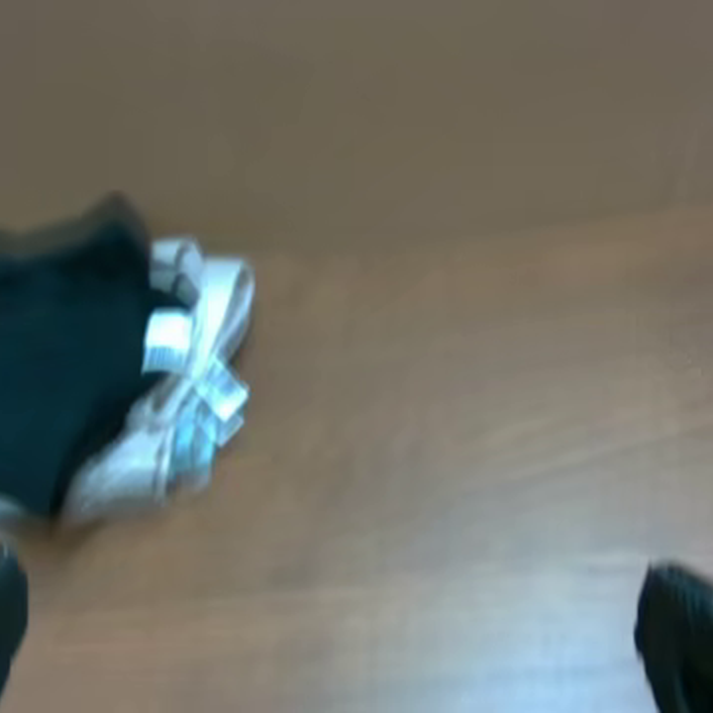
Query: What's the remaining forward stroke to the black garment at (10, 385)? Tell me briefly.
Result: 32.7 cm in the pointing direction.
Query: Please say if the black garment is on the left or right of the tool. Tell me briefly.
Result: Hmm, left.
